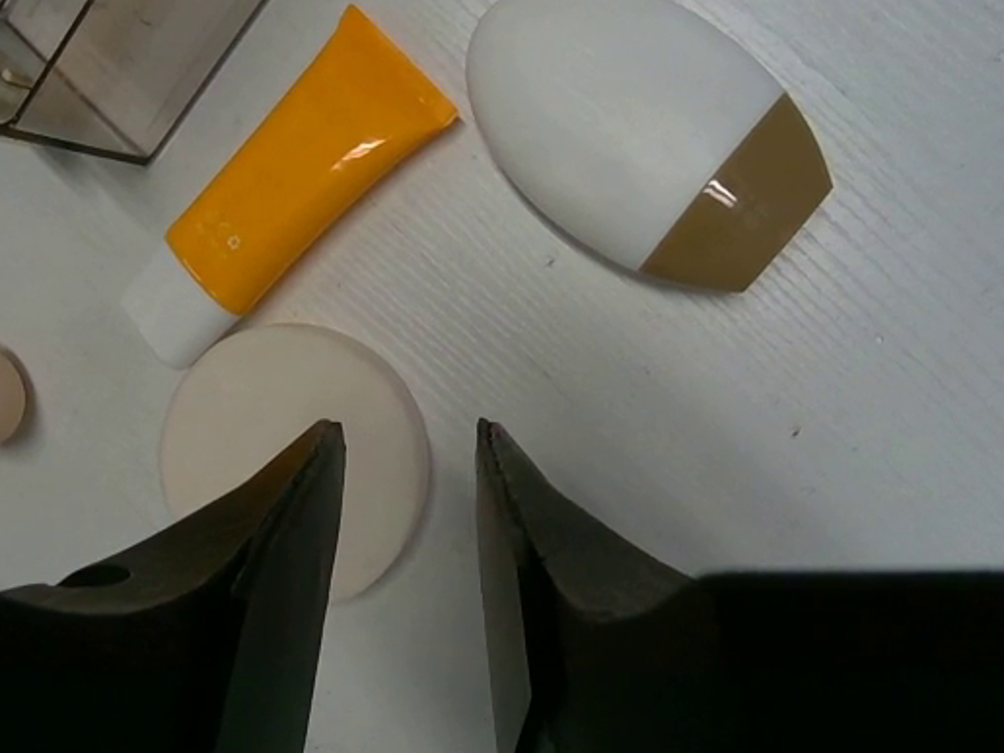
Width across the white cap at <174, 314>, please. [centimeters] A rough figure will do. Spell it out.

three centimetres

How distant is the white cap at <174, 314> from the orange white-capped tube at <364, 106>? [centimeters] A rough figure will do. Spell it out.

eight centimetres

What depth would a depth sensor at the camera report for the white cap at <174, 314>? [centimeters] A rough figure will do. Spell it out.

twenty-three centimetres

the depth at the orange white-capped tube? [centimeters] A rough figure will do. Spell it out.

twenty-two centimetres

